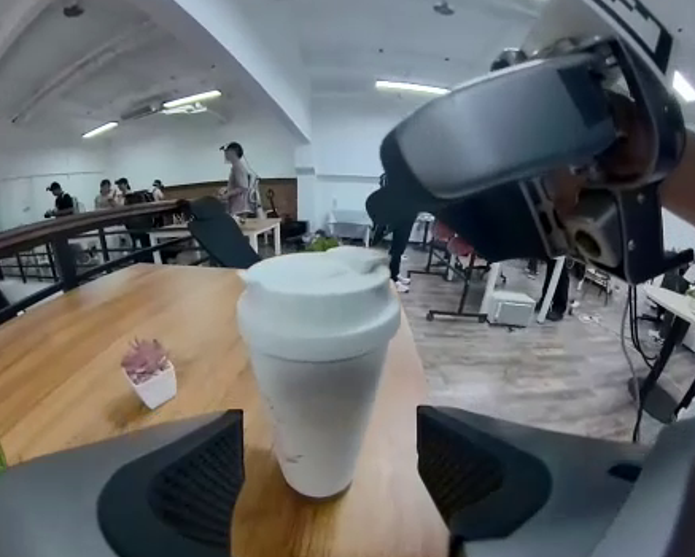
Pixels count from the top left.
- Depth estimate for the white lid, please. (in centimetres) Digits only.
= 9.1
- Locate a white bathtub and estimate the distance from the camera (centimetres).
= white bathtub not found
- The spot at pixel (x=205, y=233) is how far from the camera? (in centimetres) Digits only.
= 111.5
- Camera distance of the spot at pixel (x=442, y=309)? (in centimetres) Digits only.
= 238.6
